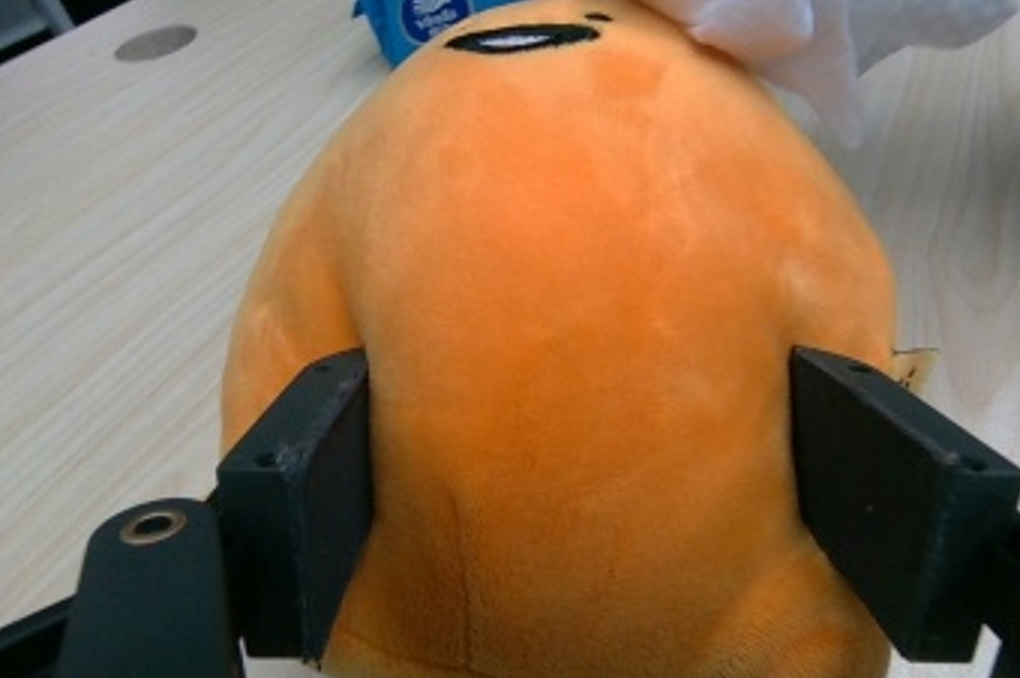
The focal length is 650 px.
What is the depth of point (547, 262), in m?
0.077
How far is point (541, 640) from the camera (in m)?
0.075
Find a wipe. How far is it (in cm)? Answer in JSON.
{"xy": [808, 37], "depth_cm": 11.2}
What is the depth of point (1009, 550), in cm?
6.2
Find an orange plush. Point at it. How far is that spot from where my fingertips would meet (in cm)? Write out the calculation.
Where the fingertips would meet: pixel (580, 391), depth ~ 11.4 cm
Orange plush: pixel (574, 235), depth ~ 7.8 cm
Forward = object depth - fingertip depth = 7.8 - 11.4 = -3.6 cm
Right of the fingertips ~ -0.4 cm
Down from the fingertips ~ -2.1 cm
Distance = sqrt(forward**2 + right**2 + down**2) = sqrt((-3.6)**2 + (-0.4)**2 + (-2.1)**2) = 4.2 cm
